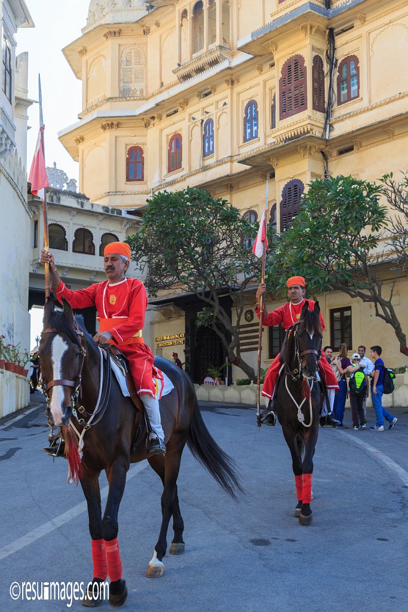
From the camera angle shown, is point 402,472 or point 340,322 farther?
point 340,322

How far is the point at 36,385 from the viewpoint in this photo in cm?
546

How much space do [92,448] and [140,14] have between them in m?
43.9

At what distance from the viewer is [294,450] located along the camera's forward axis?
28.3 feet

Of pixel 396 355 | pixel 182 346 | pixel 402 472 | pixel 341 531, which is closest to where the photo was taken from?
pixel 341 531

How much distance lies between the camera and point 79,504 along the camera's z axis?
28.2 feet

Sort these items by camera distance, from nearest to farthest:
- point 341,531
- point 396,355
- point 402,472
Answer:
point 341,531 → point 402,472 → point 396,355

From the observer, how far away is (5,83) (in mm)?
27281

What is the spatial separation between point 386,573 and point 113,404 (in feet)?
8.01

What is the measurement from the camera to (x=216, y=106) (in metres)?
39.1

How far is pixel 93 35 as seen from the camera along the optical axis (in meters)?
46.2

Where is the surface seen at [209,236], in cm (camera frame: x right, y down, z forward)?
(23, -293, 3173)

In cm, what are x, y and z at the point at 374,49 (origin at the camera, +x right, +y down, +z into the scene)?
(721, -1082, 3184)

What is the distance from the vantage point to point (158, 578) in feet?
18.9

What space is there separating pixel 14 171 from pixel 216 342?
1507cm

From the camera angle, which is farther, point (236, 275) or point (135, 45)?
point (135, 45)

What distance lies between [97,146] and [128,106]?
3.23 metres

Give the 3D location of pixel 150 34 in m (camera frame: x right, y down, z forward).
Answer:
(-3.21, -16.19, 45.00)

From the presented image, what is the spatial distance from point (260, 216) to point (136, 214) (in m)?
9.61

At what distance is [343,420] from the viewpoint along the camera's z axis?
20234 millimetres

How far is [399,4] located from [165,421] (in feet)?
94.5

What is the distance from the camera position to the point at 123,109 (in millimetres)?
44656

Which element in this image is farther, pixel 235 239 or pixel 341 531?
pixel 235 239
